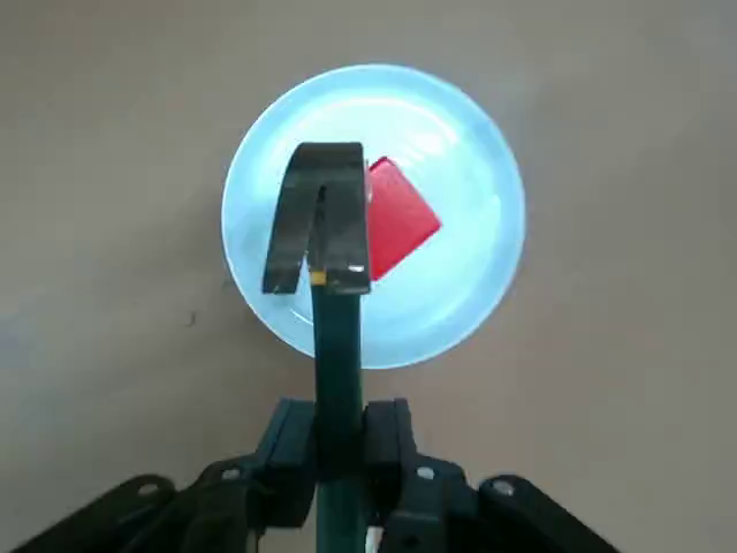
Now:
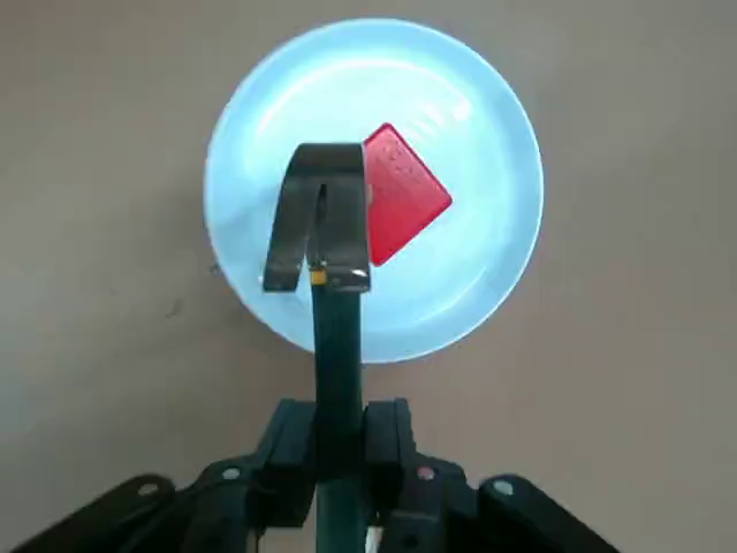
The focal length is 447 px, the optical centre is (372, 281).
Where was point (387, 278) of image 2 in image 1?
[384, 291]
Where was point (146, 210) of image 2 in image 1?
[167, 231]
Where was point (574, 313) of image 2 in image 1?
[555, 324]
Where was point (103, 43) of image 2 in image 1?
[133, 85]
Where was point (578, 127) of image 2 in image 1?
[555, 156]
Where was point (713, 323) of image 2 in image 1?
[683, 332]
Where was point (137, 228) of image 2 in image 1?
[159, 248]
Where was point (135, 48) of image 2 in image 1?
[161, 90]
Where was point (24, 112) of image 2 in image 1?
[62, 145]
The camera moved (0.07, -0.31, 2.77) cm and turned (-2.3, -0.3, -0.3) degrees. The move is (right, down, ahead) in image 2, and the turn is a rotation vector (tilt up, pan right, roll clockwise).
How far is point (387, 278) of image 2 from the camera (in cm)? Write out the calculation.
Match in image 1: (384, 291)
Lens distortion: small
Corrected for the turn = (384, 291) rotated by (2.3, 0.3, 0.3) degrees = (386, 273)
Parallax in y = 273 − 278 = -5 px, too small to triangulate
Depth by eye ≈ 27.0 cm
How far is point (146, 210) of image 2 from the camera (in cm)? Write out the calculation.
Match in image 1: (167, 231)
Lens distortion: small
Corrected for the turn = (167, 231) rotated by (2.3, 0.3, 0.3) degrees = (169, 212)
Parallax in x = 169 − 146 = 23 px
Pixels from centre = 169 − 372 = -203 px
Depth = (focal length × move right − pixels from centre × move ahead) / parallax = (447 × 0.07 − (-203) × 2.77) / 23 = (31.29 − (-562.31)) / 23 = 593.6 / 23 = 25.8 cm
